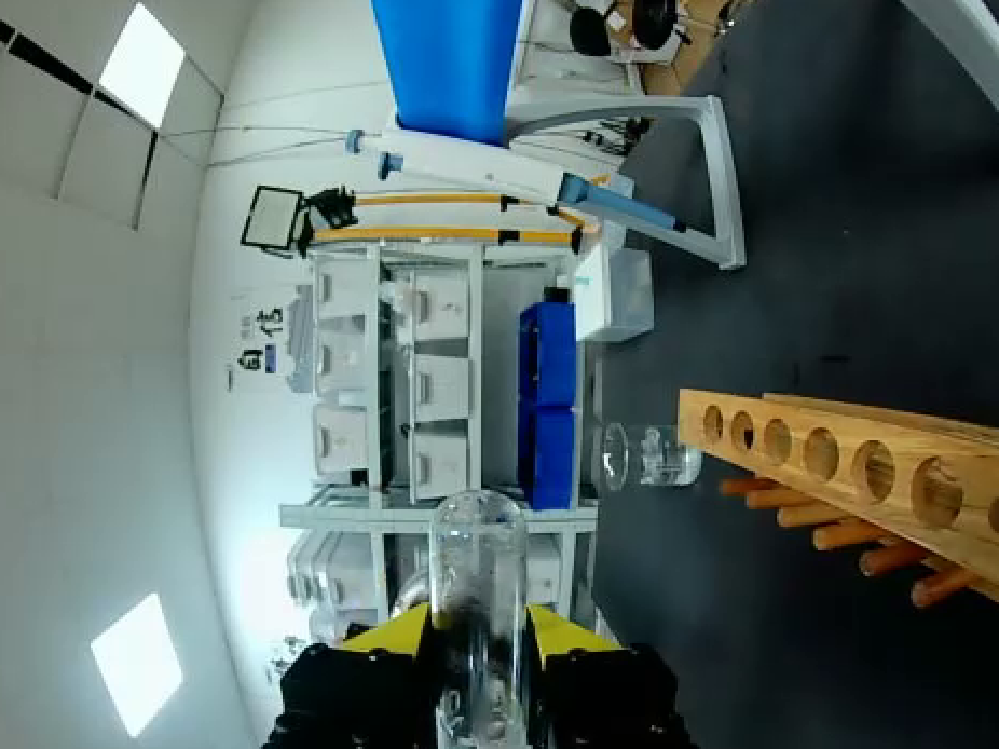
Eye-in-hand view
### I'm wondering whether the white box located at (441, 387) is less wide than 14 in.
Yes.

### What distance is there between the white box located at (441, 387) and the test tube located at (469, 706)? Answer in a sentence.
That's roughly 65.7 in.

